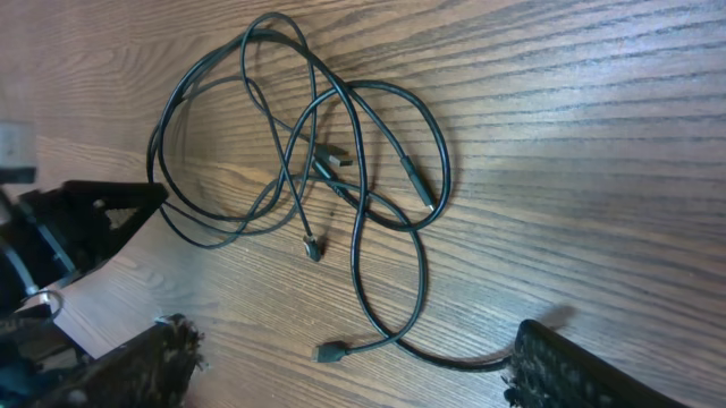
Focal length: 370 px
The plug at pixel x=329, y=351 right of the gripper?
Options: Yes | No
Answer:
No
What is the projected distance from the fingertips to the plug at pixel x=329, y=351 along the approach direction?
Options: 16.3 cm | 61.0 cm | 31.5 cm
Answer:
16.3 cm
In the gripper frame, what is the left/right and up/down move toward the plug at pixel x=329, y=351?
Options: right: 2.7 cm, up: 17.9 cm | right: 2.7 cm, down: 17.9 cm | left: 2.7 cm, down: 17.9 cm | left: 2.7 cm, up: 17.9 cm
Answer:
left: 2.7 cm, down: 17.9 cm
